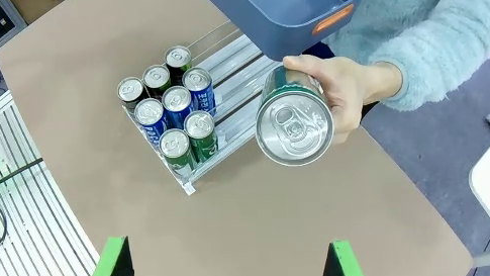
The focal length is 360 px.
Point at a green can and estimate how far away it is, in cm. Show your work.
Position in the image: (199, 122)
Endpoints: (190, 140), (214, 130)
Size in the image = sqrt((214 - 190)**2 + (140 - 130)**2) = 26 px
Physical size ~ 4.4 cm
Distance = focal length * physical size / size in the image = 360 * 4.4 / 26 = 60.9 cm
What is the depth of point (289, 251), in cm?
66.4
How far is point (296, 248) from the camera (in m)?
0.665
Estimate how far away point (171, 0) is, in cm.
90.2
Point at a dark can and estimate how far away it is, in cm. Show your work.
Position in the image: (150, 111)
Endpoints: (142, 128), (164, 113)
Size in the image = sqrt((164 - 142)**2 + (128 - 113)**2) = 27 px
Physical size ~ 4.6 cm
Distance = focal length * physical size / size in the image = 360 * 4.6 / 27 = 61.3 cm
